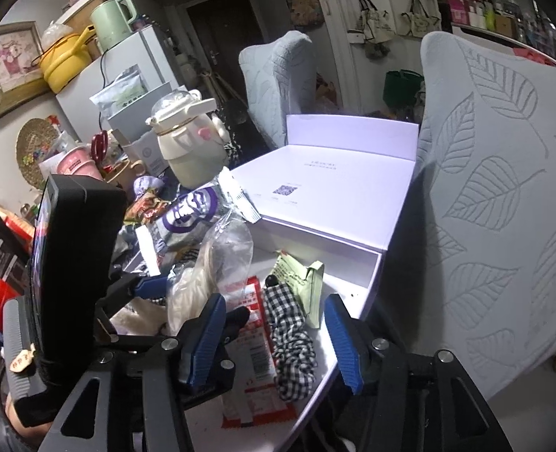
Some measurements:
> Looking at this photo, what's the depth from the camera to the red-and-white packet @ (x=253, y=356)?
Roughly 163 millimetres.
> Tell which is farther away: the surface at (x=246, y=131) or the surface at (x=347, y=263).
The surface at (x=246, y=131).
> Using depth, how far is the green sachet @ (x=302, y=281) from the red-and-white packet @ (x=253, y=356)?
Roughly 73 millimetres.
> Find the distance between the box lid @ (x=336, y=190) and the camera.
Roughly 221 millimetres.
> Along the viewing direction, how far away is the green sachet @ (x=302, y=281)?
Roughly 183 millimetres.
